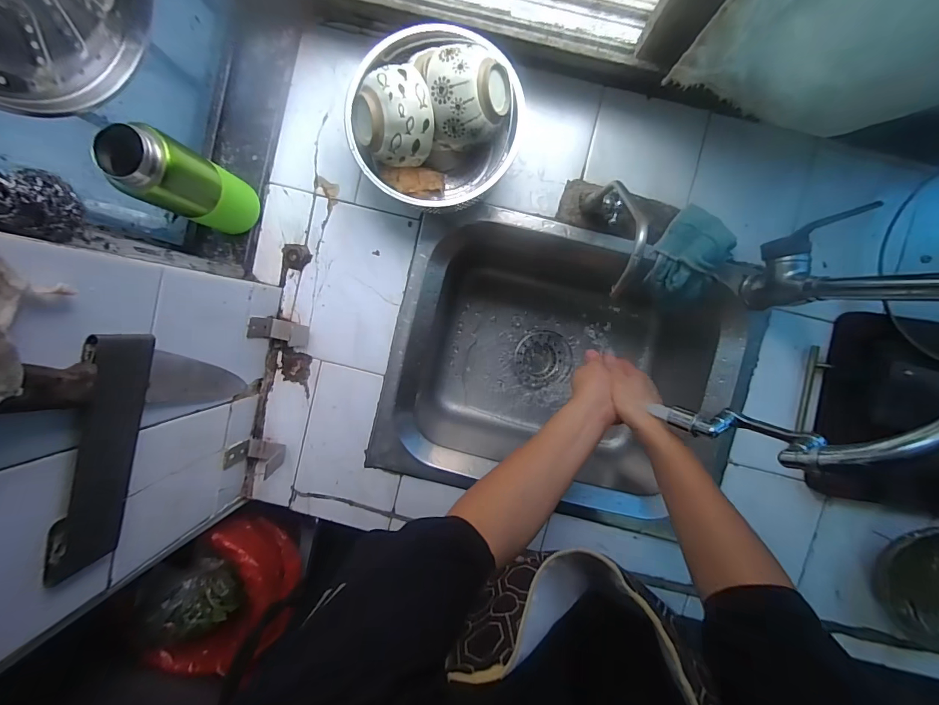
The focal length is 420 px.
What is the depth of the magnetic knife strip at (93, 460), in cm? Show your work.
Endpoints: (123, 334), (77, 573)
Physical span ≈ 20.0 cm
Apparent span = √((123 - 77)² + (573 - 334)²) = 243 px
Depth = focal length × physical span / apparent span = 420 × 20.0 / 243 = 34.6 cm
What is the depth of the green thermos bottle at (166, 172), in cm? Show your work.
Endpoints: (94, 138), (258, 220)
Physical span ≈ 21.8 cm
Apparent span = √((258 - 94)² + (220 - 138)²) = 183 px
Depth = focal length × physical span / apparent span = 420 × 21.8 / 183 = 50.0 cm
